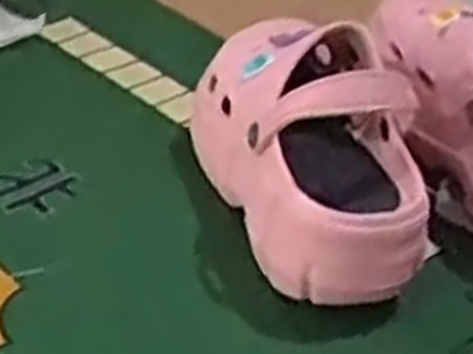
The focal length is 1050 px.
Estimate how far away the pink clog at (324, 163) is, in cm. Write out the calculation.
Endpoints: (312, 22), (313, 305)
True size ~ 17.7 cm
Size in pixels = sqrt((313 - 312)**2 + (305 - 22)**2) = 283 px
Distance = focal length * true size / size in pixels = 1050 * 17.7 / 283 = 65.7 cm
